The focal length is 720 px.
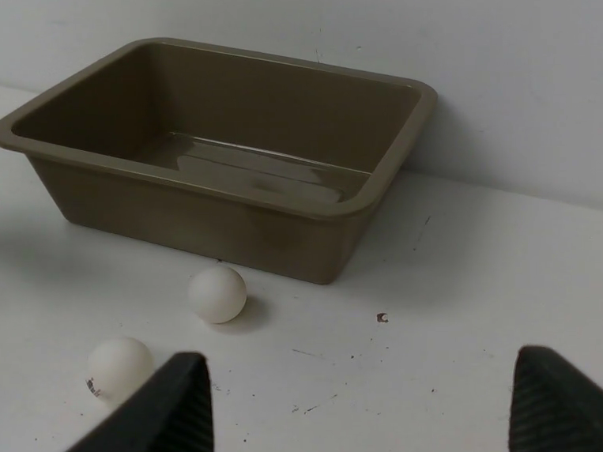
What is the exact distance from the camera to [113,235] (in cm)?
61.0

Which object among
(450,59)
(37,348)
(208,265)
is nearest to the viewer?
(37,348)

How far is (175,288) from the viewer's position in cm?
55.3

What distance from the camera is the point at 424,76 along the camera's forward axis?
64.0 centimetres

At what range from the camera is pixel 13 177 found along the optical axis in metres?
0.69

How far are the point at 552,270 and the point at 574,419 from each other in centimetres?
50.2

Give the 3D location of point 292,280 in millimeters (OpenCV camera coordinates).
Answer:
(-7, 43, 557)

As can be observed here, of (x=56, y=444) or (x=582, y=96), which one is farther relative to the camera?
(x=582, y=96)

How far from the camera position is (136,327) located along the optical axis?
0.52 metres

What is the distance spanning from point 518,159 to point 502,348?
22.1 cm

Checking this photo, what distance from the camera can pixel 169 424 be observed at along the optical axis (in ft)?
0.31

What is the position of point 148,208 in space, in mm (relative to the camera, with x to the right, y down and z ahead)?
(-116, -14, 553)

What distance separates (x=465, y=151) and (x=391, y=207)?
0.312 ft

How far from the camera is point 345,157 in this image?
0.68 m

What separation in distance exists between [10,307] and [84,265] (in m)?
0.06

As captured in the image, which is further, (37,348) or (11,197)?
(11,197)

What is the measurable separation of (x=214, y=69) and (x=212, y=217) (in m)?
0.21

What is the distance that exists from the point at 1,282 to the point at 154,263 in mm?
113

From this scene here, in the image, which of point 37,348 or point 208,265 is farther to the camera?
point 208,265

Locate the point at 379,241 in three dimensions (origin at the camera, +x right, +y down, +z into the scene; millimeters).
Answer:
(66, 13, 598)

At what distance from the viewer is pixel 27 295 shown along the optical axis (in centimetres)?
54.9

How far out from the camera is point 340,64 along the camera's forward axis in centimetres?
66.8

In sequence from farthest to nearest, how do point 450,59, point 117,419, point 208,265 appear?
point 450,59
point 208,265
point 117,419
